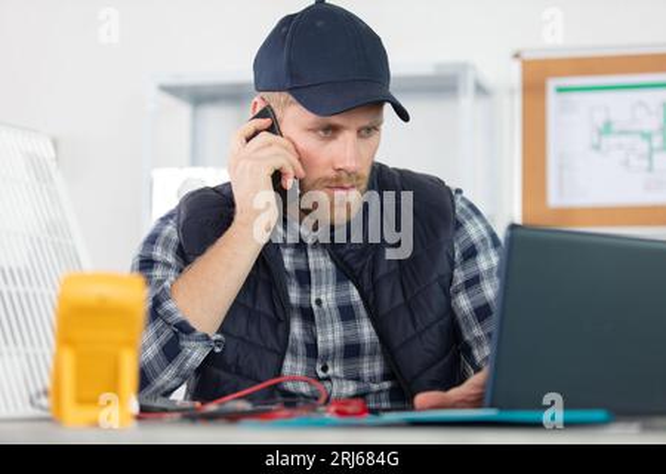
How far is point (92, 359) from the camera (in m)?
2.055
